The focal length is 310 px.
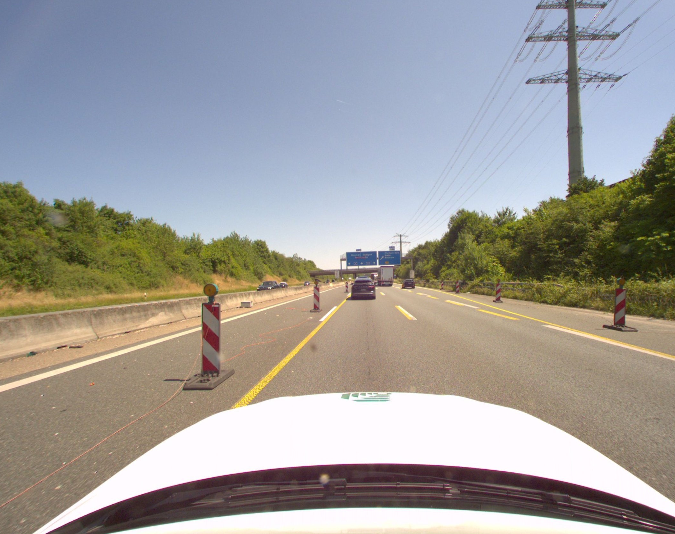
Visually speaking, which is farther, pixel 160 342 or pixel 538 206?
pixel 538 206

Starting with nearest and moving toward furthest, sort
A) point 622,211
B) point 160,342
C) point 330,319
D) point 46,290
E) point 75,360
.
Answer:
1. point 75,360
2. point 160,342
3. point 330,319
4. point 622,211
5. point 46,290

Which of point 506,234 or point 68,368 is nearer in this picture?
point 68,368

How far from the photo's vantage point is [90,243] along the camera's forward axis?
128ft

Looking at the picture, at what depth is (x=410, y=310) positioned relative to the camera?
47.7 feet

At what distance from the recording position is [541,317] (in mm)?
11225

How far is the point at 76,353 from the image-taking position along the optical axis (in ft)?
23.4

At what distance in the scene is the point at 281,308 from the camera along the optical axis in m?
16.5

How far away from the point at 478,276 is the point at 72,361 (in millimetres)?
35217

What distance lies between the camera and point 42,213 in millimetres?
34728

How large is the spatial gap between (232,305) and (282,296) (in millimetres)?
9852

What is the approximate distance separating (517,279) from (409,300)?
13623 mm

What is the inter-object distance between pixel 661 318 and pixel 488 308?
20.3 ft

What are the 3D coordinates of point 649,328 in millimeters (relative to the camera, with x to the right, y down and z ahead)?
(9184, 1785, 8347)

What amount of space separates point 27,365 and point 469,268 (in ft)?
120

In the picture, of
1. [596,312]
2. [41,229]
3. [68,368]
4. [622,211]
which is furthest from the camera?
[41,229]

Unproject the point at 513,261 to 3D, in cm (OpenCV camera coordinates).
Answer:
(1834, -55, 3081)

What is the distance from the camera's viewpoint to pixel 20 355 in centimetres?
695

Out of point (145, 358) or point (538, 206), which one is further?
point (538, 206)

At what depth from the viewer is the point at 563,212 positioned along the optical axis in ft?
77.3

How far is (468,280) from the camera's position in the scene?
31.7 metres

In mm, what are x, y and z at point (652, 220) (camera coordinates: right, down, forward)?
(16854, -2452, 15283)

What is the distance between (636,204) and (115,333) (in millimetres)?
24600
